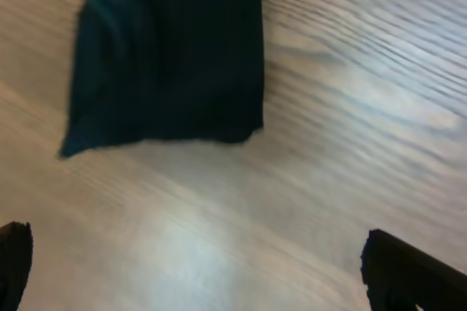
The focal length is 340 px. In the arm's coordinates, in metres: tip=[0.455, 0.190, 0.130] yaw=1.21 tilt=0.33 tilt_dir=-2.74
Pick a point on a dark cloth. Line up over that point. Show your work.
Dark cloth: pixel (168, 47)
Going straight down, the gripper lands at: (241, 135)
Offset right in the image ≈ -0.045 m
Offset up in the image ≈ 0.052 m
Image right, in the arm's axes = (cos(yaw), sin(yaw)) = (cos(1.21), sin(1.21)) = (0.353, 0.936)
Image up, in the arm's axes = (-sin(yaw), cos(yaw)) = (-0.936, 0.353)
Move = offset right · image right + offset up · image up = -0.045 · (0.353, 0.936) + 0.052 · (-0.936, 0.353) = (-0.065, -0.024) m
Target = tip + move = (0.455, 0.190) + (-0.065, -0.024) = (0.390, 0.166) m
Length of the move = √((-0.065)² + (-0.024)²) = 0.069 m
Already lined up (within 0.02 m)? 0.069 ≥ 0.02, so no
